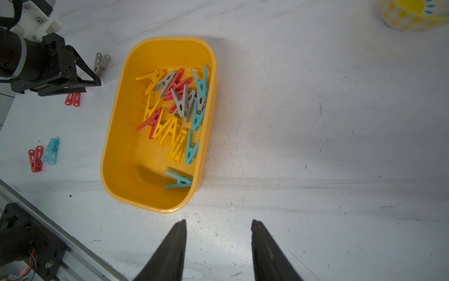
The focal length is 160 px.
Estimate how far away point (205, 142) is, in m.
0.235
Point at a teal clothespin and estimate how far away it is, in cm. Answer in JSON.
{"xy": [51, 151], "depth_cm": 35.7}
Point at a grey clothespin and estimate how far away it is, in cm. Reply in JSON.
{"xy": [100, 62], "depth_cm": 36.5}
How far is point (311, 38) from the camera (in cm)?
26.5
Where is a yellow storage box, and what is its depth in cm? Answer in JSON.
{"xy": [128, 169], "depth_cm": 29.2}
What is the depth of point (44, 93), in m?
0.251
